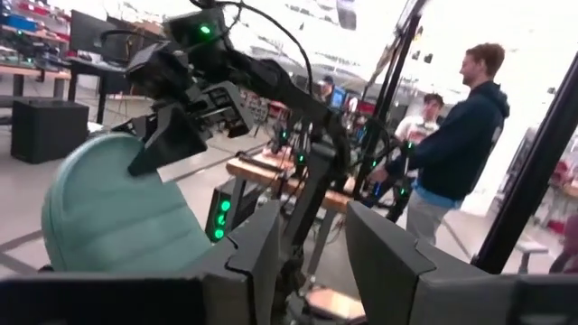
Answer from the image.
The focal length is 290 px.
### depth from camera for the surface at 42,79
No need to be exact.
about 3.0 m

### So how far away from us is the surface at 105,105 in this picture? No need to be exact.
about 4.4 m

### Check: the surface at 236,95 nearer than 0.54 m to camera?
yes

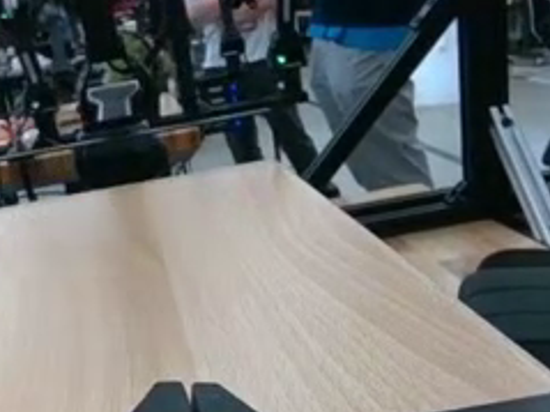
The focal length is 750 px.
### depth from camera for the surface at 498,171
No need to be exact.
about 0.8 m

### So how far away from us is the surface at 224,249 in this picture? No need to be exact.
about 0.4 m

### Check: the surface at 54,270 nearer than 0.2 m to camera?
no

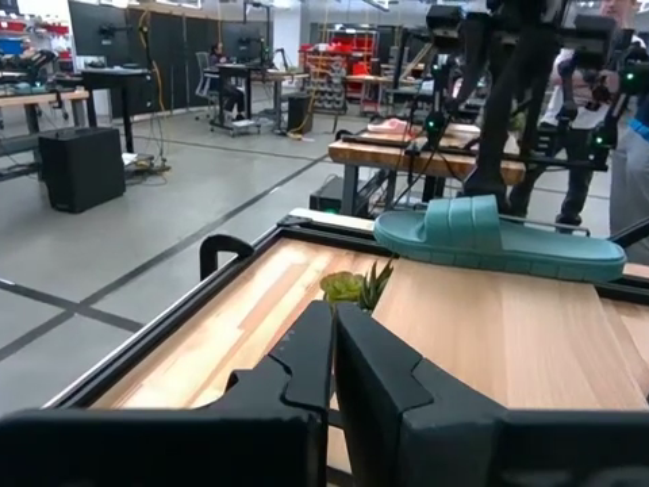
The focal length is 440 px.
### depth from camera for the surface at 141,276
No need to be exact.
about 2.6 m

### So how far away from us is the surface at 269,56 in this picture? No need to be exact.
about 5.7 m

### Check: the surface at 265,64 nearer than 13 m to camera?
yes

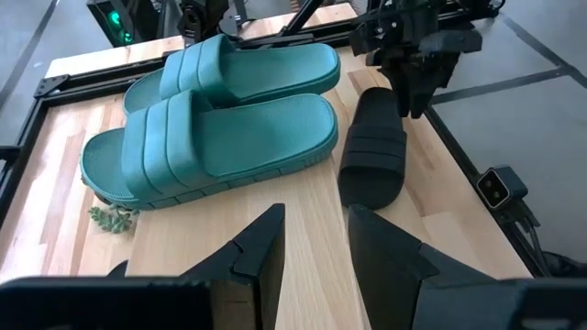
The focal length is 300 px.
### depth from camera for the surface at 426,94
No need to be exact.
about 0.4 m

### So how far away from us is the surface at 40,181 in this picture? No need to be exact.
about 0.5 m

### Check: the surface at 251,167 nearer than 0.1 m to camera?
no

